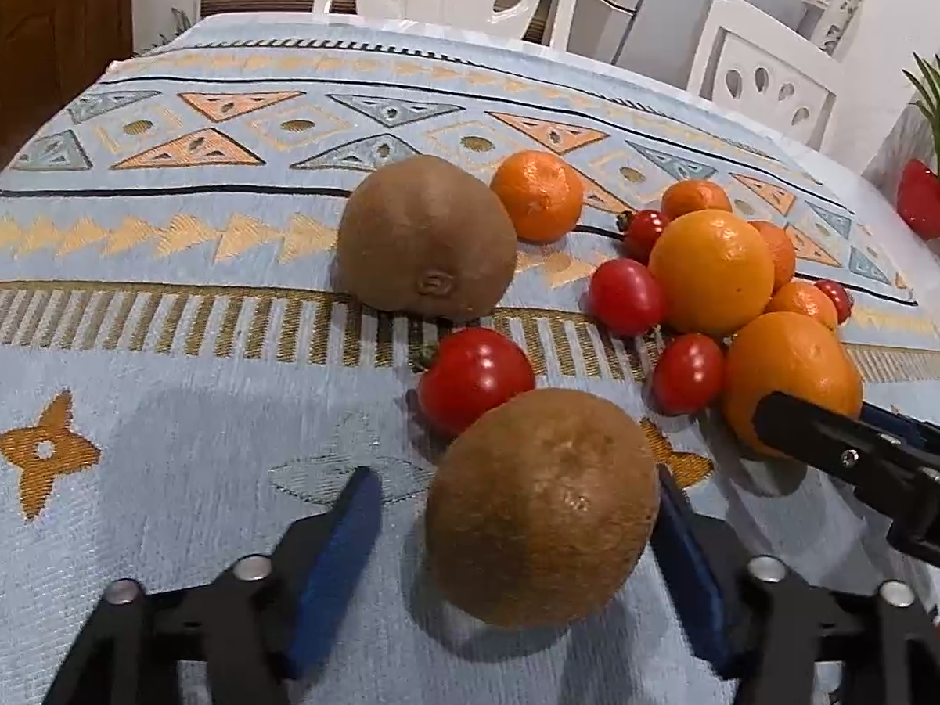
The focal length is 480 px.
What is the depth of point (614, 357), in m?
0.182
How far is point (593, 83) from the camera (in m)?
0.407
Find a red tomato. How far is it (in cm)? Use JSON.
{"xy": [480, 369], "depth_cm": 12.5}
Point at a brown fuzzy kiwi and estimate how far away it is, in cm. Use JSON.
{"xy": [541, 503], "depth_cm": 7.8}
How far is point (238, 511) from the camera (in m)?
0.107
